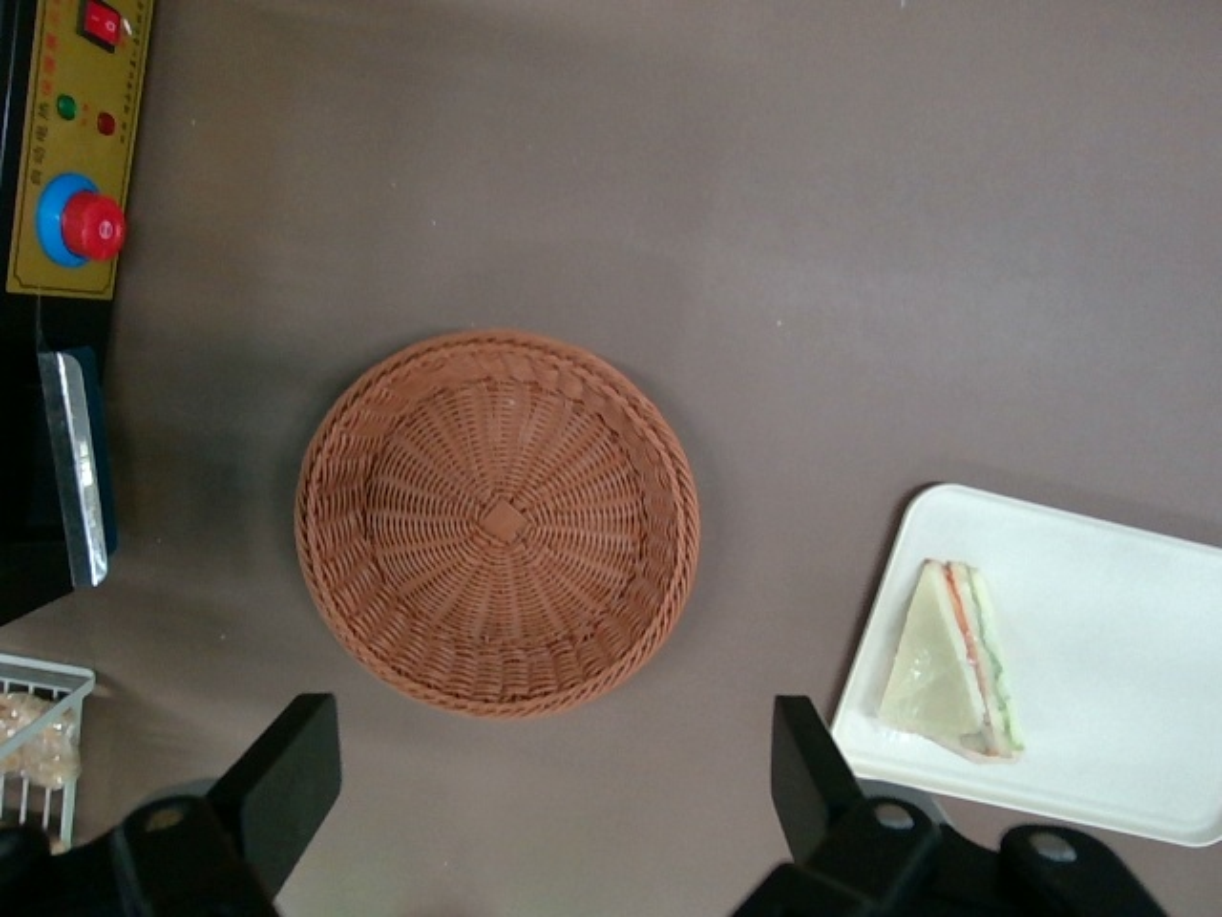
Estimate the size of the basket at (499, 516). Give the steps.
Real size ≈ 29.1 cm
Edges: (296, 524), (697, 524)
Size in the image = 697 − 296 = 401 px
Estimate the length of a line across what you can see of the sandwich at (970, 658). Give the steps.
Real size ≈ 12.3 cm
Edges: (945, 746), (989, 596)
Size in the image = √((989 − 945)² + (746 − 596)²) = 156 px
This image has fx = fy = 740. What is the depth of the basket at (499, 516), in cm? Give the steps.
Depth = focal length × real size / size in the image = 740 × 29.1 / 401 = 53.7 cm
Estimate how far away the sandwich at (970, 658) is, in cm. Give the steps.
Depth = focal length × real size / size in the image = 740 × 12.3 / 156 = 58.3 cm
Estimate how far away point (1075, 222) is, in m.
0.546
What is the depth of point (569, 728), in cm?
63.1
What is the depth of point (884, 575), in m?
0.599
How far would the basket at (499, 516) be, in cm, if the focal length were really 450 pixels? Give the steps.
Depth = focal length × real size / size in the image = 450 × 29.1 / 401 = 32.7 cm
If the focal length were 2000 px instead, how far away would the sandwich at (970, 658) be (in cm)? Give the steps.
Depth = focal length × real size / size in the image = 2000 × 12.3 / 156 = 157.7 cm
